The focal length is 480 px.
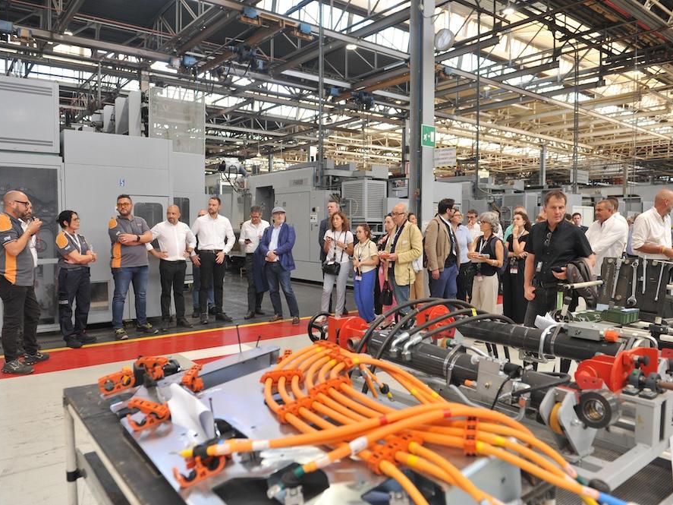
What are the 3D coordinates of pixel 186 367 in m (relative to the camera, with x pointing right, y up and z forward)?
(-1.27, -0.97, 4.05)

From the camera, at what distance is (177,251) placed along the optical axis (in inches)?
211

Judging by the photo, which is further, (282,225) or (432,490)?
(282,225)

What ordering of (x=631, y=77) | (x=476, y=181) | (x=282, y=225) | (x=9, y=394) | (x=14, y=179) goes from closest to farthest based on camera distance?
(x=9, y=394) < (x=14, y=179) < (x=282, y=225) < (x=476, y=181) < (x=631, y=77)

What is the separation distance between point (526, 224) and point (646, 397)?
4.69 meters

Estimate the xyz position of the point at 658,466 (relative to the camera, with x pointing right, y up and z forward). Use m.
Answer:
(0.90, -0.60, 1.33)

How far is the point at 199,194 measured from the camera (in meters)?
6.74

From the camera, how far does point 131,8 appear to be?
7.43m

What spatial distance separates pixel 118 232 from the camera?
497cm

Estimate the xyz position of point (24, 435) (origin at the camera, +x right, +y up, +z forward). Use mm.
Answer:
(-1826, -1071, 2797)

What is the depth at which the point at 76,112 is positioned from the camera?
11554 millimetres

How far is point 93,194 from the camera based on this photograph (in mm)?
5202

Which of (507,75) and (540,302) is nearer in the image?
(540,302)

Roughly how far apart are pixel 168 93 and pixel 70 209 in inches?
88.5

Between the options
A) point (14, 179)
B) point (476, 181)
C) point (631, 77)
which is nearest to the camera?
point (14, 179)

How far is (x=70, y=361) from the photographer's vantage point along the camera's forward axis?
422cm

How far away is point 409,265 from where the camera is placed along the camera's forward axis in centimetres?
496

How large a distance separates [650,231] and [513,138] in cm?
1125

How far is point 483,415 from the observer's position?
996mm

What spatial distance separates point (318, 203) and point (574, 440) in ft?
25.6

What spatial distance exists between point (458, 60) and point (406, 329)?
9062 mm

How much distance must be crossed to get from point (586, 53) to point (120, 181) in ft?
30.6

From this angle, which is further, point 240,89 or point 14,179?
point 240,89
